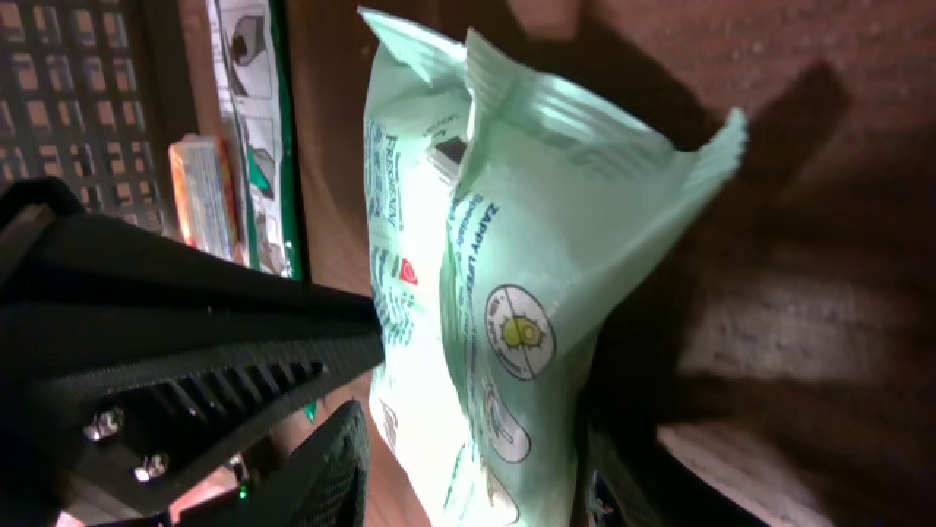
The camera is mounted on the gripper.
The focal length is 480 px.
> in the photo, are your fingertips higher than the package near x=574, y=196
No.
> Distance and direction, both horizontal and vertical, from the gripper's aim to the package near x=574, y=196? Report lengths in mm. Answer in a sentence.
Adjust 15 millimetres right and 52 millimetres up.
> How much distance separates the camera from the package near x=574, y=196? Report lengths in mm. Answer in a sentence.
That's 64 millimetres.
